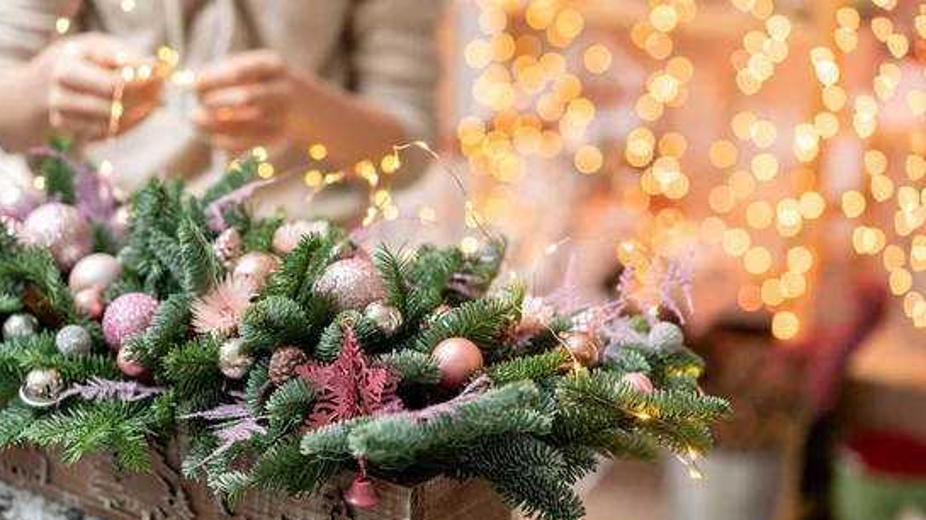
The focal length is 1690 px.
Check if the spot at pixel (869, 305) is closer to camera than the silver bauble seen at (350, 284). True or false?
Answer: False
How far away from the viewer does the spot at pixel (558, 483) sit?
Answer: About 1.22 m
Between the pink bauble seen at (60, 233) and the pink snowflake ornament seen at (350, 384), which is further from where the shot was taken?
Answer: The pink bauble
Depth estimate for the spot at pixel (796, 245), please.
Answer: About 2.88 m
